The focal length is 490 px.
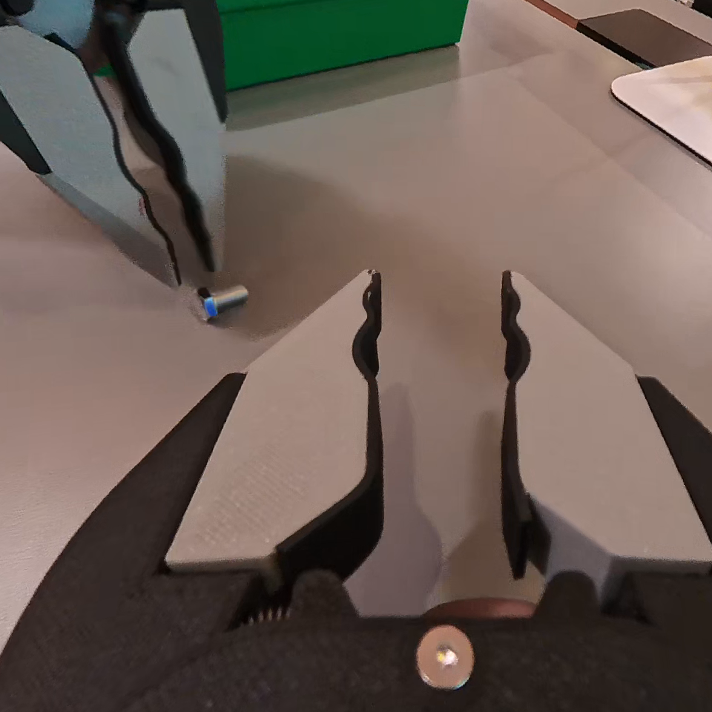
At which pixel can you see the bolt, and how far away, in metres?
[220,298], 0.235 metres

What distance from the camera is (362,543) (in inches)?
3.04

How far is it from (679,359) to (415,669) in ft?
0.725

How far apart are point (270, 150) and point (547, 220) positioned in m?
0.178

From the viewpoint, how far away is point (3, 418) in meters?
0.215

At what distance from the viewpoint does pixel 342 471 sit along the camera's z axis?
0.253ft

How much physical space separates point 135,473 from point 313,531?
30 millimetres

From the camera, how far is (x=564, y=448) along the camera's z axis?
0.244 feet

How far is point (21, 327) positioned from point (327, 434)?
209 millimetres

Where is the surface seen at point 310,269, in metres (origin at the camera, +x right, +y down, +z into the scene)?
(-0.021, -0.045, 0.254)

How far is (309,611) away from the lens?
2.39 inches

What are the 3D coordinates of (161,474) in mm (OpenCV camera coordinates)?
(-28, 18, 81)

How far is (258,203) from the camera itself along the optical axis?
0.284 m

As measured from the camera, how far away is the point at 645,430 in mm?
75

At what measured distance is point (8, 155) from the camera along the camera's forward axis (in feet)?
1.024

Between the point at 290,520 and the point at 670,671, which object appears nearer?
the point at 670,671

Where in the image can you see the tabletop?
(491,149)
